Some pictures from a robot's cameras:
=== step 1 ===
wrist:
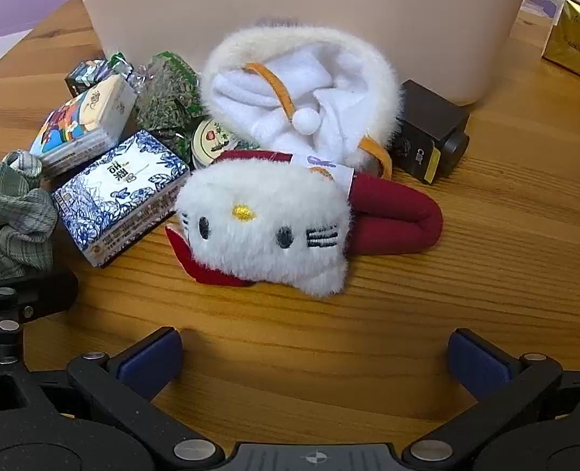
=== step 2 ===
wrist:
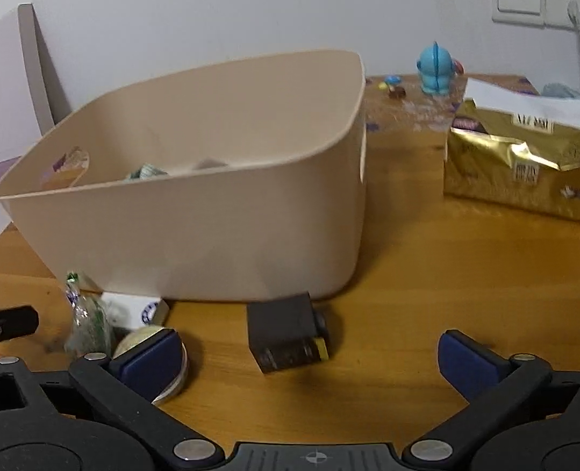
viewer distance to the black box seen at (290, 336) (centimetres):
21.8
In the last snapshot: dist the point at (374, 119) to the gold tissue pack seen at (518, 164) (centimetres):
23.0
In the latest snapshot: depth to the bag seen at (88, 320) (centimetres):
24.6
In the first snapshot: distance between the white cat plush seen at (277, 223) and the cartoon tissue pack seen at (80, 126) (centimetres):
13.2
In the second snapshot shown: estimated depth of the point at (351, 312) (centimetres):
26.1
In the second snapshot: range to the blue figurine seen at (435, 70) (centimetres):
46.9
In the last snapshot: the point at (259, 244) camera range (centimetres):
22.8
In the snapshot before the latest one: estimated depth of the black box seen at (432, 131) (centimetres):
17.5
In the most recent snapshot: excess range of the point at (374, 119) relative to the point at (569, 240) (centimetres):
20.5
